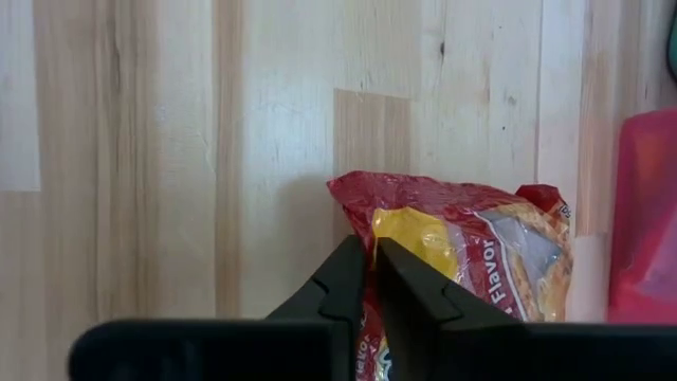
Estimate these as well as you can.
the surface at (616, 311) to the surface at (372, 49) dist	9.9 inches
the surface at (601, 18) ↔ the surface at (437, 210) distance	8.2 inches
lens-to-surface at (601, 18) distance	8.7 inches
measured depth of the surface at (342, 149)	5.2 inches
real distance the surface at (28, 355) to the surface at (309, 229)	3.3 inches
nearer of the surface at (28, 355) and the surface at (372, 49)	The surface at (28, 355)
